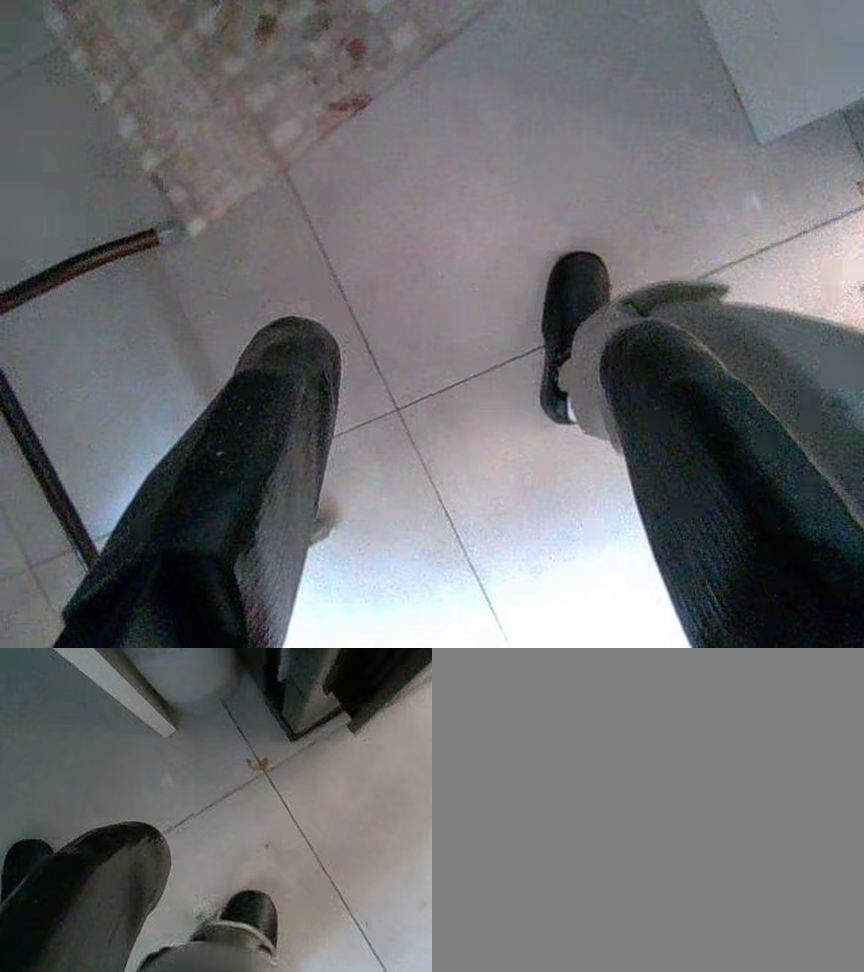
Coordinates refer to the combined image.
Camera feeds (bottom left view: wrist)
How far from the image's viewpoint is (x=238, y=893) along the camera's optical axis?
2.039 ft

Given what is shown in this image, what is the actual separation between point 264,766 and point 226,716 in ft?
0.26

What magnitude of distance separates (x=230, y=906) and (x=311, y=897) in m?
0.10

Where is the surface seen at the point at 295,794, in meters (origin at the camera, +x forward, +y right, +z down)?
(0.610, 0.102, -0.019)

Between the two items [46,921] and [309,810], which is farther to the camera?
[309,810]

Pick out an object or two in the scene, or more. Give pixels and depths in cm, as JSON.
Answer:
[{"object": "tiled floor", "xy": [414, 749], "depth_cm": 59.2}]

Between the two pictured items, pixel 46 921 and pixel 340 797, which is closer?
pixel 46 921

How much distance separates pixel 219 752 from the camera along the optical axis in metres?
0.62

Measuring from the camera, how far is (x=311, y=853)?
61.1 cm

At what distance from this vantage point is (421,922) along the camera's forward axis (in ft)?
1.97

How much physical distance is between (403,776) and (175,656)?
0.34 m

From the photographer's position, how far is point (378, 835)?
60.1 cm

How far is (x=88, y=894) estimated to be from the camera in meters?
0.07

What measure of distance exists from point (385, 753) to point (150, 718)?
0.30 meters

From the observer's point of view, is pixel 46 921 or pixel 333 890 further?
pixel 333 890

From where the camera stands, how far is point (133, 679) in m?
0.44

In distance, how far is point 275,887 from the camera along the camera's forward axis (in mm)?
617

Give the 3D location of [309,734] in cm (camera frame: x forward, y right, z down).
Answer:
(60.5, 11.9, -9.6)
